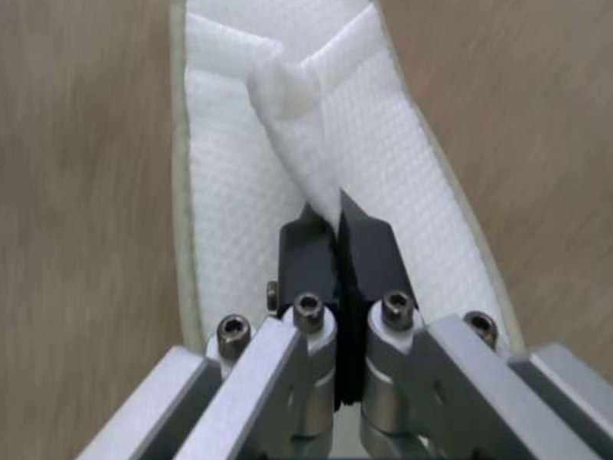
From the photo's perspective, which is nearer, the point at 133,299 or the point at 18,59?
the point at 133,299

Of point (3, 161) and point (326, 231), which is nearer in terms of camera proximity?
point (326, 231)

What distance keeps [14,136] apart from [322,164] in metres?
0.20

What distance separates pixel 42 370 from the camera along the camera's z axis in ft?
0.56

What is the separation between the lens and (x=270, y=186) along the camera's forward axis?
15.9 cm

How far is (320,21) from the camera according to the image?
0.18 meters

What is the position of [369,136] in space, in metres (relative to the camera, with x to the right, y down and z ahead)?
(0.028, -0.032, 0.168)

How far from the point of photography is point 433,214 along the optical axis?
0.16 m

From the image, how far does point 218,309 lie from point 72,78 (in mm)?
166

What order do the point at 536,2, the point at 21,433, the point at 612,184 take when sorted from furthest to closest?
1. the point at 536,2
2. the point at 612,184
3. the point at 21,433

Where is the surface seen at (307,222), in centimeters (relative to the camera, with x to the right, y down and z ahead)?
(0.0, -0.2, 12.5)

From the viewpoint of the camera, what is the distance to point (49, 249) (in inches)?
7.41

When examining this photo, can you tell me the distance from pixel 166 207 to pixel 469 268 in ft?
0.49

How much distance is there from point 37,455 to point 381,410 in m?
0.15

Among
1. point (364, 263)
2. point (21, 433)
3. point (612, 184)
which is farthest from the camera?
point (612, 184)

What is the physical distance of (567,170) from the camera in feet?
0.66

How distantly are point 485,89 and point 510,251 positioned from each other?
78 millimetres

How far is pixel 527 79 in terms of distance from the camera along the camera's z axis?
0.727 ft

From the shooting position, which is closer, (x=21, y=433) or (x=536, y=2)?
(x=21, y=433)

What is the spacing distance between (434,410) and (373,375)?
17mm

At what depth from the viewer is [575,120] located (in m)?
0.21

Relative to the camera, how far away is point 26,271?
0.18 m

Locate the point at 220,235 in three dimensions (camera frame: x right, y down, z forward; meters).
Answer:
(-0.036, 0.001, 0.154)
